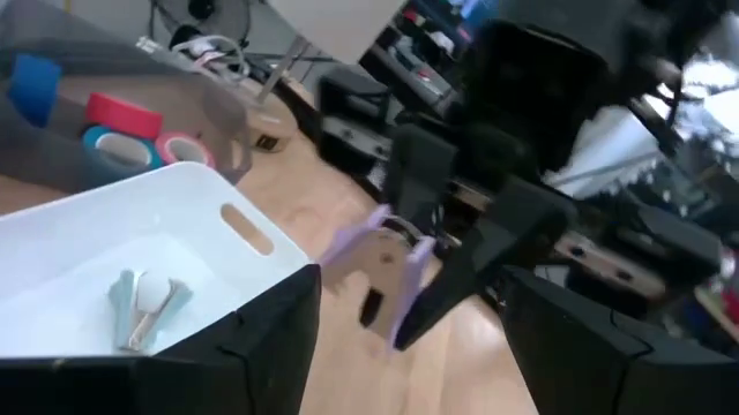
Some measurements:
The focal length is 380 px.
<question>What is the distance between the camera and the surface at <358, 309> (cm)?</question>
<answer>43.8 centimeters</answer>
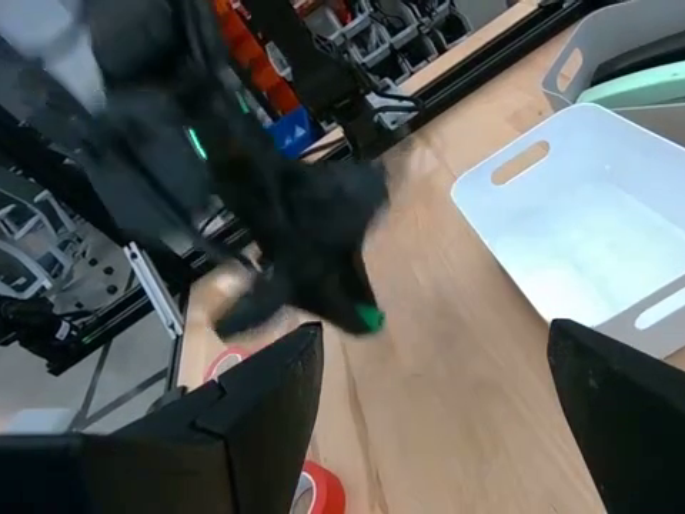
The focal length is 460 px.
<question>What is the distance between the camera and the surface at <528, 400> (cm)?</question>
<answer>31.3 centimeters</answer>
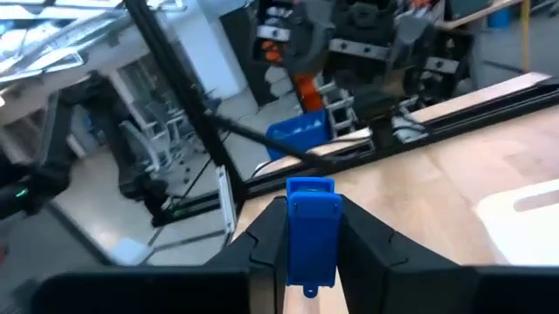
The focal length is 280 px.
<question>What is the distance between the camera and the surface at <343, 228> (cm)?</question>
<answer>8.5 centimeters</answer>
